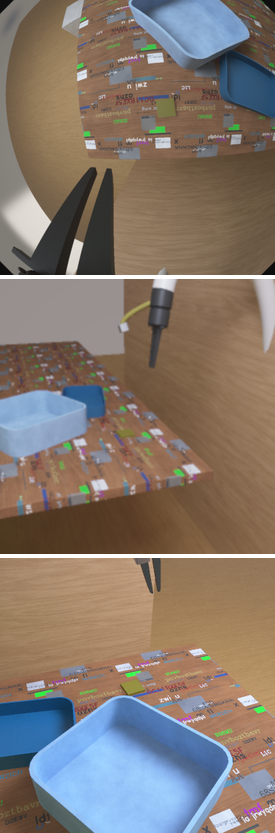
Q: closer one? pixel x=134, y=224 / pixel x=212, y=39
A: pixel x=212, y=39
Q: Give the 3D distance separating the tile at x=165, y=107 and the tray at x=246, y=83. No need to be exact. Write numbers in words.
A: two hundred ninety-seven millimetres
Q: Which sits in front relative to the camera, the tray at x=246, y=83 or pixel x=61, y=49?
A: the tray at x=246, y=83
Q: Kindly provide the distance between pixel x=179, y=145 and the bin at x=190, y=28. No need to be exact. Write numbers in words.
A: three hundred seventy-seven millimetres
